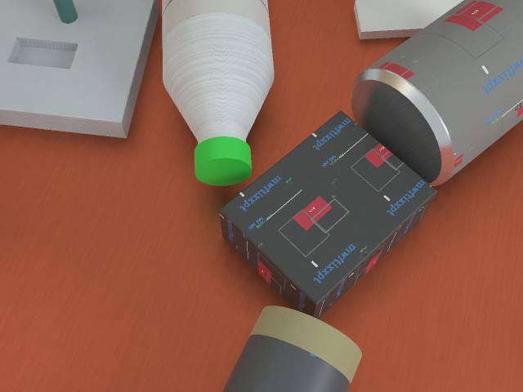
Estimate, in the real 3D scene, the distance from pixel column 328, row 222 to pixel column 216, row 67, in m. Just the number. 0.100
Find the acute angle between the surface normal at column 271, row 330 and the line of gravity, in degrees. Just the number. 38
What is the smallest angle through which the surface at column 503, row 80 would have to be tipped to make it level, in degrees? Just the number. 37
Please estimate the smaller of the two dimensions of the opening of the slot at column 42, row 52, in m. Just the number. 0.020
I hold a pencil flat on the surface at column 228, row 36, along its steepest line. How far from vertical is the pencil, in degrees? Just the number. 78
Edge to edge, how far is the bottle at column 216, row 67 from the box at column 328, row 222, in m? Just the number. 0.007
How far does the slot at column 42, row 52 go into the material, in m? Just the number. 0.008
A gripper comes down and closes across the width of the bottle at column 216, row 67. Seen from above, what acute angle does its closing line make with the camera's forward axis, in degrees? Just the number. 86
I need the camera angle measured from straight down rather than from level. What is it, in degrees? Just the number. 27
